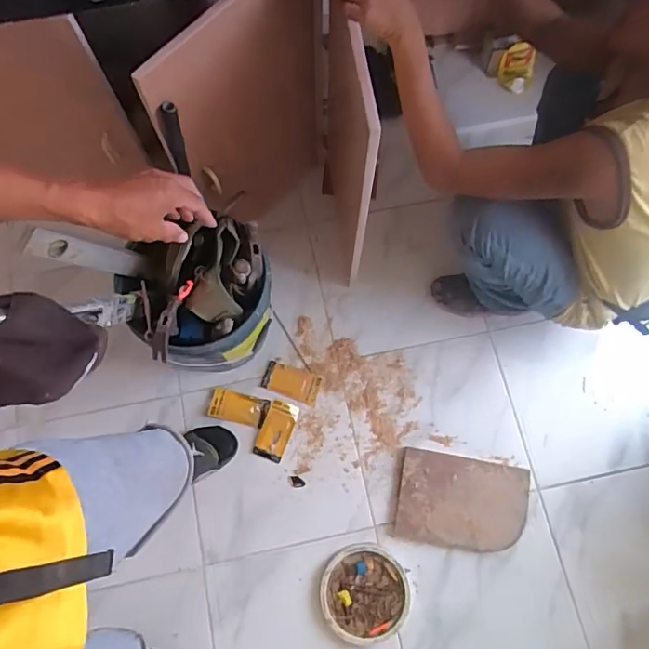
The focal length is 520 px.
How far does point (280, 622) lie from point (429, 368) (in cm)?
64.0

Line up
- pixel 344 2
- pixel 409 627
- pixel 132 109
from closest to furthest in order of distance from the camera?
pixel 344 2
pixel 132 109
pixel 409 627

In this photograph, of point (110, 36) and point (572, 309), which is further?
point (572, 309)

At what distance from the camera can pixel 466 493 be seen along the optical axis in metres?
1.15

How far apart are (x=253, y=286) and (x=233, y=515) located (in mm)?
521

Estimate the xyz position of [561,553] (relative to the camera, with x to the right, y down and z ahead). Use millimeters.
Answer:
(512, 496, 1124)

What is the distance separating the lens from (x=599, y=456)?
1.18 metres

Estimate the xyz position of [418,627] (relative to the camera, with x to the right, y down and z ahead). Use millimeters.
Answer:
(196, 629, 1080)

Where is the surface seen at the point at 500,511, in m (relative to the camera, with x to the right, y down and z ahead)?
(0.387, 0.412, 1.141)

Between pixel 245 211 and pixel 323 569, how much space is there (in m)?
0.78

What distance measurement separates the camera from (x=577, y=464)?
117.6cm

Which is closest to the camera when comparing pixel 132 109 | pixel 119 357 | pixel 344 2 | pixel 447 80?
pixel 344 2

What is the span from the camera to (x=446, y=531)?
113.3cm

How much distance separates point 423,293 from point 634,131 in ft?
1.91

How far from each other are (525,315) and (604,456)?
36.7 cm

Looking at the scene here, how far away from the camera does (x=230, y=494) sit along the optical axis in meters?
1.17

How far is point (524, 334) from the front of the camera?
1.27 metres

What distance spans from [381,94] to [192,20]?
80.3 centimetres

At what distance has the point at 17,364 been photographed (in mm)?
590

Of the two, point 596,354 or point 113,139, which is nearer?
point 113,139

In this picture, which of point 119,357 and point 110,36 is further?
point 119,357

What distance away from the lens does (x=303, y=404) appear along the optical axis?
121.4cm

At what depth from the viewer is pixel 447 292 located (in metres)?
1.26
